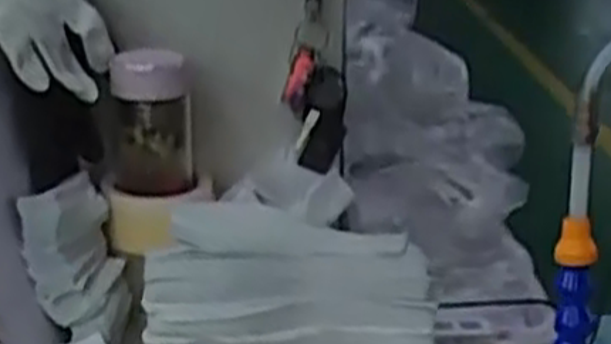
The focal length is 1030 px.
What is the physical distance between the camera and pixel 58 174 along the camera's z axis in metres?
0.809

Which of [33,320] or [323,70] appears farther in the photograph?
[323,70]

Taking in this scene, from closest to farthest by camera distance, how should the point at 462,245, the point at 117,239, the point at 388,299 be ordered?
the point at 388,299, the point at 117,239, the point at 462,245

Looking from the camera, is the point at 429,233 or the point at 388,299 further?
the point at 429,233

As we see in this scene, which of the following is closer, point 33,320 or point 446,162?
point 33,320

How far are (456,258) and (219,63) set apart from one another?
785mm

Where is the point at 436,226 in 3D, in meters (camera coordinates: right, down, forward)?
(0.187, 0.078, 1.459)

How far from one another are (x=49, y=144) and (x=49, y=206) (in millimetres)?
67

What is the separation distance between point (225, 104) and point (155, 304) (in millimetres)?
227

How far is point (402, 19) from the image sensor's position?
7.950ft

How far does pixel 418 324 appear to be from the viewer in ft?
2.428

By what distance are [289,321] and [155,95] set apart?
211 mm

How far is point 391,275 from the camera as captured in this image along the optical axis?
29.62 inches

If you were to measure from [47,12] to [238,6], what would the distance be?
0.196 metres

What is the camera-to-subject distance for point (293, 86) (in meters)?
0.860

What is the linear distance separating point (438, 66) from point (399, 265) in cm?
139.7

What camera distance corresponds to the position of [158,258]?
710 millimetres

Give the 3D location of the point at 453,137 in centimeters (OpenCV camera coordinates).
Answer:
(28.2, -6.6, 195.5)

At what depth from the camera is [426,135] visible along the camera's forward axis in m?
1.949

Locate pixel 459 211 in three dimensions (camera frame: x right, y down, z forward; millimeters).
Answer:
(259, 66, 1729)

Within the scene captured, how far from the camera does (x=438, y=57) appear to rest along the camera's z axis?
7.028 ft

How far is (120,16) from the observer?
84.2 cm

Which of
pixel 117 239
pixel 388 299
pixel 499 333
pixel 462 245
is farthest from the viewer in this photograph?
pixel 462 245
